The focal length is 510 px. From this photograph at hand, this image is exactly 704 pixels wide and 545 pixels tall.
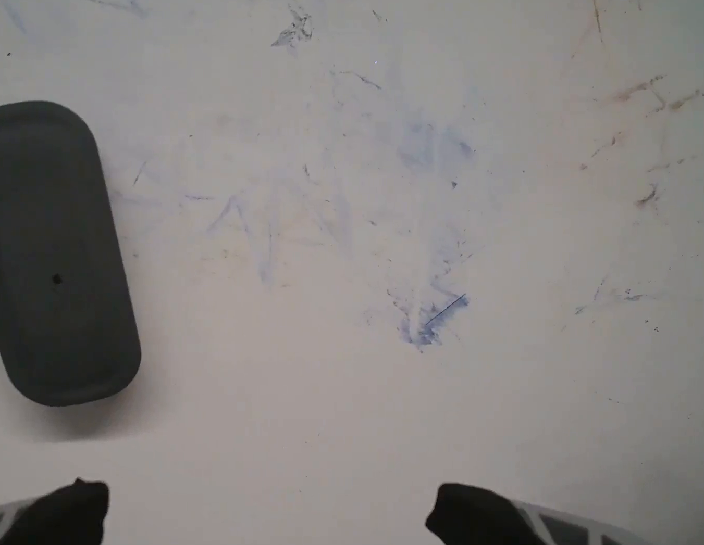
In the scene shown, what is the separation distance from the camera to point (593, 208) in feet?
1.027

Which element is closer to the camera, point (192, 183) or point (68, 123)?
point (68, 123)

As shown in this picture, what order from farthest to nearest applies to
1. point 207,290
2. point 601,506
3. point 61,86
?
point 601,506, point 207,290, point 61,86

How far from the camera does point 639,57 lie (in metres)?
0.303

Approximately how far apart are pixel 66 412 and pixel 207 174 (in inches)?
5.23

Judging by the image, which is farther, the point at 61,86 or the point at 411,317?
the point at 411,317

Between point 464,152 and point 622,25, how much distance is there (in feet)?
0.419

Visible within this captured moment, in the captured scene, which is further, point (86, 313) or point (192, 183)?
point (192, 183)

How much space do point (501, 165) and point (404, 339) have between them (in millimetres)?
105

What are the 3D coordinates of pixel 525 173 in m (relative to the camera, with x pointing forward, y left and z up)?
(0.290, -0.094, 0.054)

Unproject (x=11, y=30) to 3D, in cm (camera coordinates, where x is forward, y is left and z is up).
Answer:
(18.6, 13.4, 10.3)

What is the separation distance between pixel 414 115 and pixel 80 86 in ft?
0.501

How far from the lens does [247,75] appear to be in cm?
22.7

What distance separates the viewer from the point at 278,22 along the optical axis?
0.746 feet

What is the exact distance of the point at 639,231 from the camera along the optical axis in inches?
13.02

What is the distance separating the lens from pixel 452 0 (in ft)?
0.837

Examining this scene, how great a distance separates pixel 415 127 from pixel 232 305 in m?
0.124

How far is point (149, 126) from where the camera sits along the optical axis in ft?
0.705

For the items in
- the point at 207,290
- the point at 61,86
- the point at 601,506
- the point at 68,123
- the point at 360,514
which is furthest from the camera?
the point at 601,506

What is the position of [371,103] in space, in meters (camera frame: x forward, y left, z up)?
(0.250, -0.010, 0.080)

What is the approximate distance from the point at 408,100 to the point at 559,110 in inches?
3.60

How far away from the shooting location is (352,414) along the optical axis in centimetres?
28.1

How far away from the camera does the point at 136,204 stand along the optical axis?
0.218m
